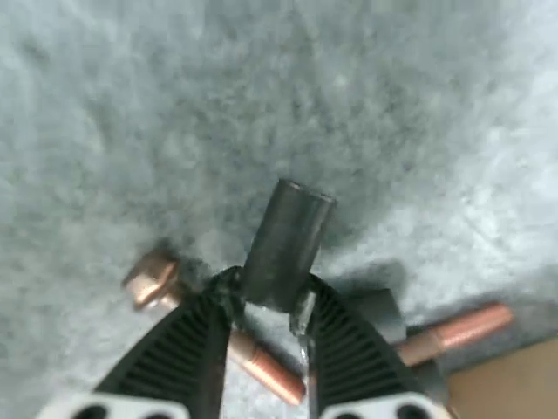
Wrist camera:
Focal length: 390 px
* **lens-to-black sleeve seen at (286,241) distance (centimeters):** 10.7
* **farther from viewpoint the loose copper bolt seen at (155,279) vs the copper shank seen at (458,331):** copper shank
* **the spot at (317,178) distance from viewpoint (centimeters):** 12.3
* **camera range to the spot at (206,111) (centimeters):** 11.3
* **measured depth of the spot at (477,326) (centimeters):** 13.8
